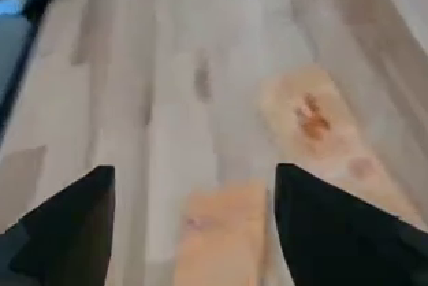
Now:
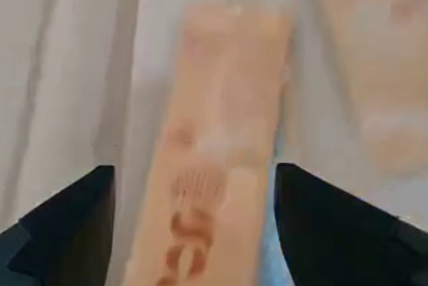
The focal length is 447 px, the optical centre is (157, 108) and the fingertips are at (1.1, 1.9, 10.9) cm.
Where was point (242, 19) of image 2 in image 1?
[230, 200]
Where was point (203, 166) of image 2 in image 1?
out of view
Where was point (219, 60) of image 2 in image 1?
[210, 241]
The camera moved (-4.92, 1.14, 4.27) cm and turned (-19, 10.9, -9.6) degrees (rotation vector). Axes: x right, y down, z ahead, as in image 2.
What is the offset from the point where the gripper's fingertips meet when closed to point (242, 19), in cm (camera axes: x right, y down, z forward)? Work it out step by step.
Match in image 1: (230, 200)
Lens distortion: small
Without the rotation = (230, 200) rotated by (19, -10.9, 9.6) degrees = (140, 54)
Shift in x = 140 - 242 = -102 px
Pixels from centre = 140 - 157 = -17 px
Depth = (focal length * move right - pixels from centre * move ahead) / shift = (447 * (-4.92) - (-17) * 4.27) / (-102) = (-2199.24 - (-72.59)) / (-102) = -2126.65 / (-102) = 20.8 cm
Right of the camera = (x - centre x) * depth / focal length = (242 - 157) * 20.8 / 447 = 4.0 cm
Down from the camera = (y - centre y) * depth / focal length = (19 - 108) * 20.8 / 447 = -4.1 cm
Offset = (right, down, depth) - fingertips = (4.0, -4.1, 20.8) - (1.1, 1.9, 10.9) = (2.9, -6.0, 9.9) cm
Between the fingers? no
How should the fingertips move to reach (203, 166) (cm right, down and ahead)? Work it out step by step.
Match in image 1: out of view, so can't triangulate
Depth ≈ 17.1 cm
Right of the camera = (x - centre x) * depth / focal length = (203 - 157) * 17.1 / 447 = 1.8 cm
Down from the camera = (y - centre y) * depth / focal length = (166 - 108) * 17.1 / 447 = 2.2 cm
Offset = (right, down, depth) - fingertips = (1.8, 2.2, 17.1) - (1.1, 1.9, 10.9) = (0.7, 0.3, 6.2) cm
Between the fingers? no
